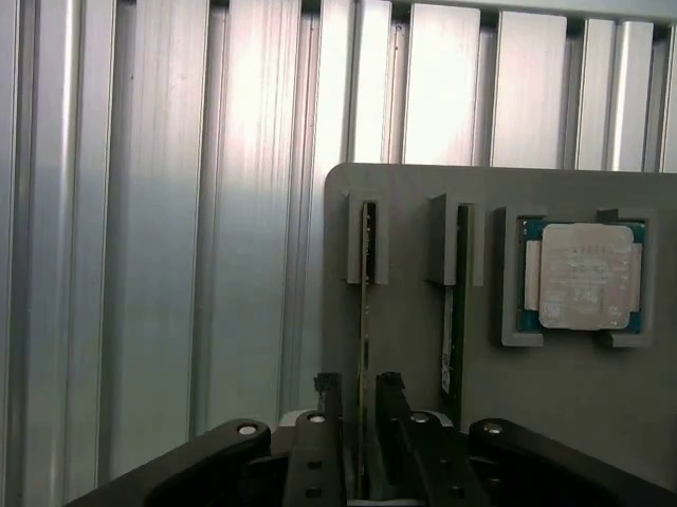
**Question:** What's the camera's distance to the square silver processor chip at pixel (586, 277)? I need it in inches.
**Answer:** 6.6 inches

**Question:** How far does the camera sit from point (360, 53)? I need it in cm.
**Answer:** 18.4 centimeters

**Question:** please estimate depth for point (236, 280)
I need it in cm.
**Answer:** 18.4 centimeters

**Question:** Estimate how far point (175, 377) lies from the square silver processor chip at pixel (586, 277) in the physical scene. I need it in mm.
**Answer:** 179 millimeters

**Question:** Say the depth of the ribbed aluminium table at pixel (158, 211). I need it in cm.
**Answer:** 18.2 centimeters

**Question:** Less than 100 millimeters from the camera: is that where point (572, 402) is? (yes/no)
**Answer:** no

